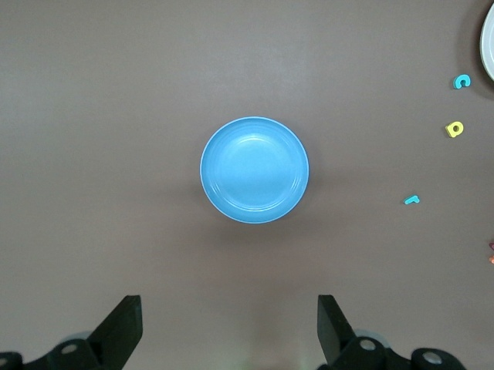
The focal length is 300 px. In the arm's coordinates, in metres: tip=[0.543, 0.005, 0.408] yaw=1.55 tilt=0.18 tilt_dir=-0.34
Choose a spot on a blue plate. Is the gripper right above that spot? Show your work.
Blue plate: pixel (255, 169)
Where the gripper would land: (255, 165)
Error right in the image ≈ -0.001 m
Error up in the image ≈ -0.008 m
Image right, in the arm's axes = (cos(yaw), sin(yaw)) = (cos(1.55), sin(1.55)) = (0.021, 1.000)
Image up, in the arm's axes = (-sin(yaw), cos(yaw)) = (-1.000, 0.021)
Move = error right * image right + error up * image up = -0.001 * (0.021, 1.000) + (-0.008) * (-1.000, 0.021) = (0.008, -0.001) m
Target = tip + move = (0.543, 0.005) + (0.008, -0.001) = (0.551, 0.004) m
Length of the move = sqrt(0.008^2 + (-0.001)^2) = 0.008 m
Lined up (within 0.02 m)? 0.008 < 0.02, so yes
